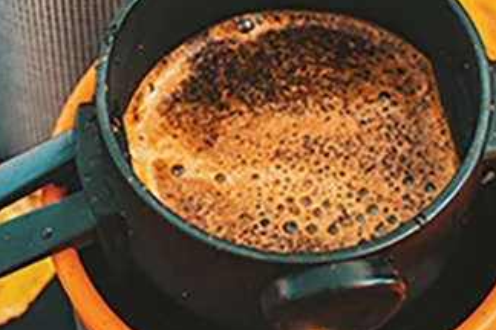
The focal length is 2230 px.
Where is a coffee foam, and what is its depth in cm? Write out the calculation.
Location: (293, 130)
Opposite edges: (124, 127), (452, 139)
Size in the image = sqrt((452 - 124)**2 + (139 - 127)**2) = 328 px
Real size ~ 7.2 cm
Depth = focal length * real size / size in the image = 2230 * 7.2 / 328 = 49.0 cm
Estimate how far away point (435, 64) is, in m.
0.49
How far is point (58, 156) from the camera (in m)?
0.47
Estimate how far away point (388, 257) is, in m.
0.44
